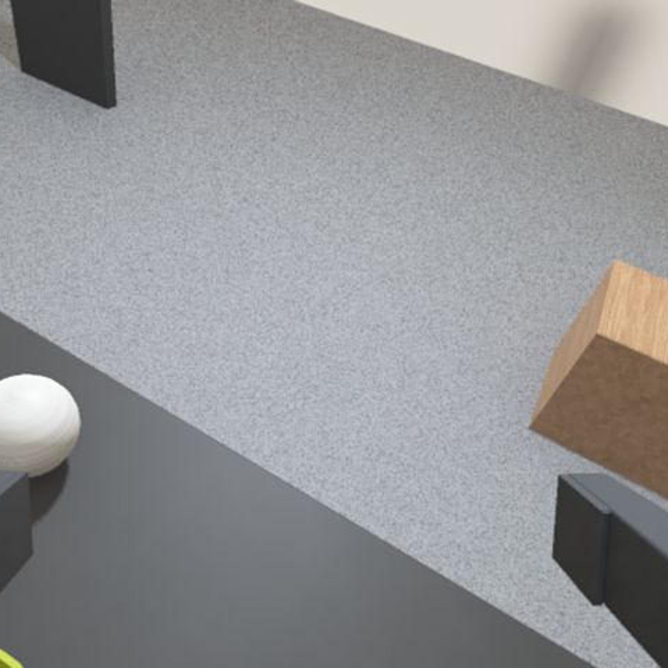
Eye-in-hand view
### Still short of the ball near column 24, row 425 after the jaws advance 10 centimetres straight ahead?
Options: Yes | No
Yes

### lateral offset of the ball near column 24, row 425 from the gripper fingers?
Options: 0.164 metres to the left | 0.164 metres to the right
0.164 metres to the left

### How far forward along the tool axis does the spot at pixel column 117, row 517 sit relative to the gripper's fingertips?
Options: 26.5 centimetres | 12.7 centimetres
26.5 centimetres

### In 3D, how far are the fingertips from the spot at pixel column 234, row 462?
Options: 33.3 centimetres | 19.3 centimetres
33.3 centimetres

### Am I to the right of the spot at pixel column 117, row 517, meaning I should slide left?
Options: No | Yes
Yes

